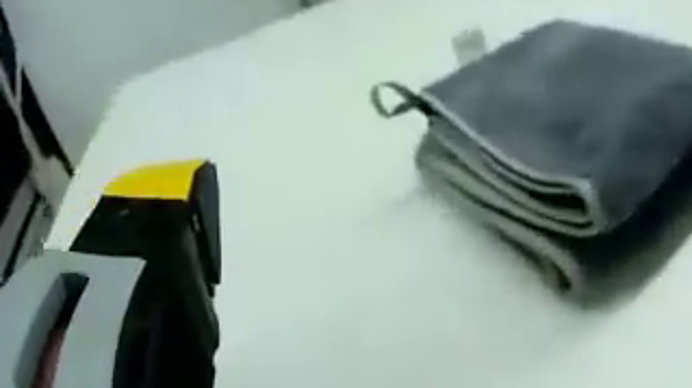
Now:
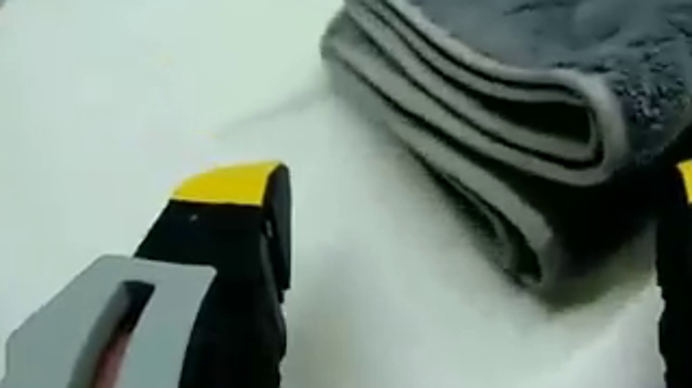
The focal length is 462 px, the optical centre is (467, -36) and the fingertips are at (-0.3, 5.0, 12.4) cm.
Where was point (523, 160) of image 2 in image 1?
[554, 225]
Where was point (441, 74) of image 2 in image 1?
[502, 177]
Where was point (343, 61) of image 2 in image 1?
[434, 169]
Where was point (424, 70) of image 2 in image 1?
[491, 174]
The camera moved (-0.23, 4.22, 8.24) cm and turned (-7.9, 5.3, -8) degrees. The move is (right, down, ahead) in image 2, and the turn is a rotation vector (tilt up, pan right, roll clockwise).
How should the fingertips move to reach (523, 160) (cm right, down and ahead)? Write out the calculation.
In image 1: (554, 225)
Lens distortion: too large to triangulate
Depth by eye ≈ 11.0 cm
Right of the camera ≈ 1.4 cm
Down from the camera ≈ 5.0 cm
Offset = (right, down, depth) − fingertips = (1.4, 5.0, 11.0) − (-0.3, 5.0, 12.4) = (1.7, 0.0, -1.4) cm
Between the fingers? yes
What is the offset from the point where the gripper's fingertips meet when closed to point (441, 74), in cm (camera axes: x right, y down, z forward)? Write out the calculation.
In image 1: (502, 177)
Lens distortion: too large to triangulate
Depth by eye ≈ 13.8 cm
Right of the camera = (x − centre x) × depth / focal length = (441 − 467) × 13.8 / 462 = -0.8 cm
Down from the camera = (y − centre y) × depth / focal length = (74 − (-36)) × 13.8 / 462 = 3.3 cm
Offset = (right, down, depth) − fingertips = (-0.8, 3.3, 13.8) − (-0.3, 5.0, 12.4) = (-0.5, -1.7, 1.4) cm
Between the fingers? maybe
